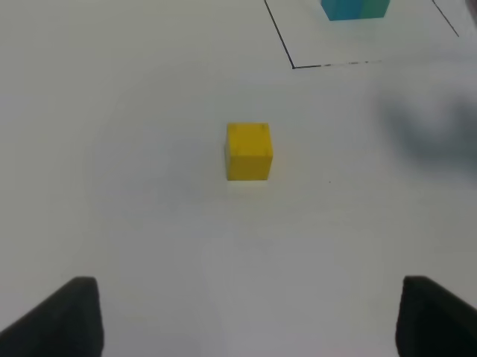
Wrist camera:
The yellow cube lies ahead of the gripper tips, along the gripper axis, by 29cm.
